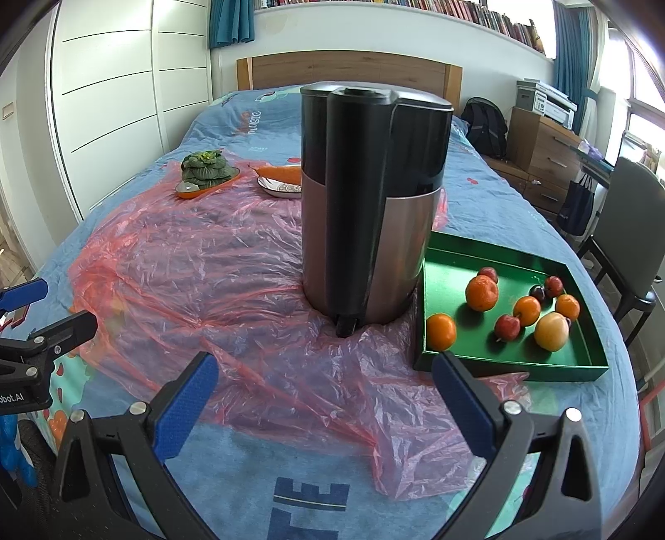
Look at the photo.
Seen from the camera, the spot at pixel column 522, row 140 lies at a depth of 113.9 centimeters.
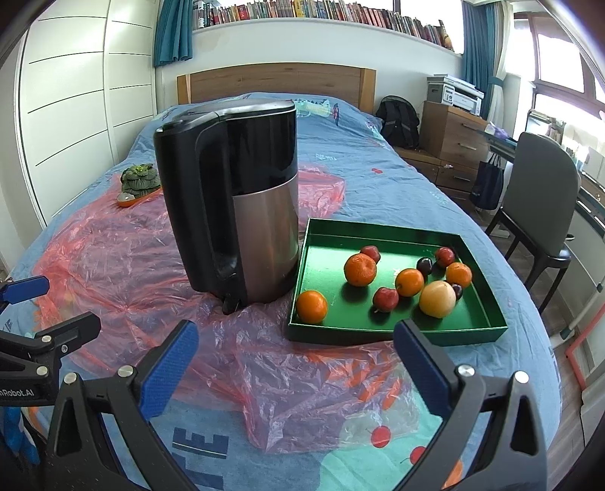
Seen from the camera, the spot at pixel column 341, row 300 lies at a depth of 29.5 centimeters.
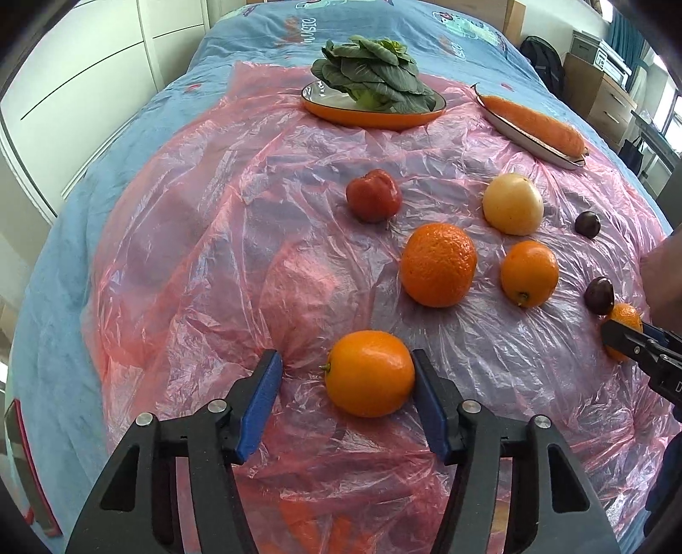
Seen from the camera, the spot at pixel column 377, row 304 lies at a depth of 12.7 centimeters.
